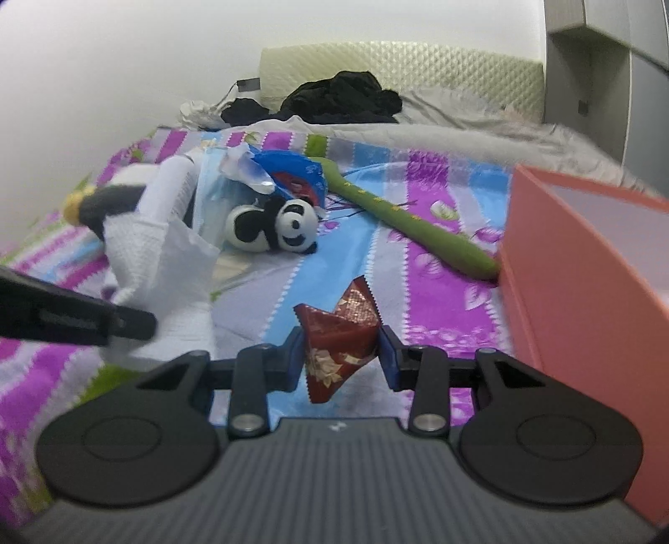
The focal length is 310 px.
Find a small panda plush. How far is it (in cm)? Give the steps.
Position in the image: (287, 225)
Edge pixels: (226, 223), (318, 226)
Size in the image = sqrt((318 - 226)**2 + (226 - 223)**2) = 92 px
Actual size ~ 10.4 cm
Distance from the camera = focal length * actual size / size in the image = 310 * 10.4 / 92 = 35.0 cm
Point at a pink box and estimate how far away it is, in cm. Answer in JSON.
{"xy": [584, 254], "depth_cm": 12.0}
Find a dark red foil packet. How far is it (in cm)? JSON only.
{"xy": [340, 344], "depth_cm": 14.7}
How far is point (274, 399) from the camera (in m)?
0.192
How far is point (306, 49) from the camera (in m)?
1.695
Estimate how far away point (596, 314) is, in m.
0.101
